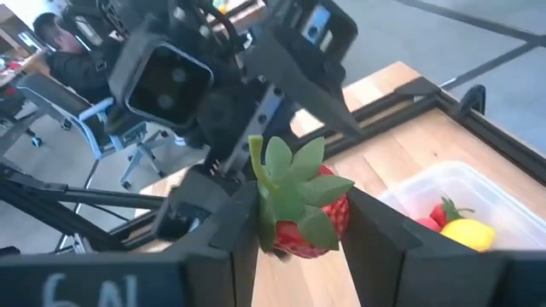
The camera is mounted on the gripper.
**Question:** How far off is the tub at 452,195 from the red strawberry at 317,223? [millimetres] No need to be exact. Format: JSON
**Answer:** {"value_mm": 348}

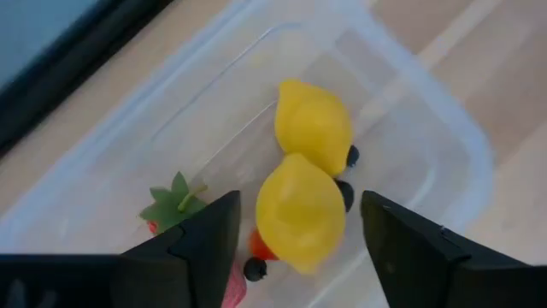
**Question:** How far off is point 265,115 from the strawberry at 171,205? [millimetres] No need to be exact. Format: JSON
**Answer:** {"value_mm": 89}

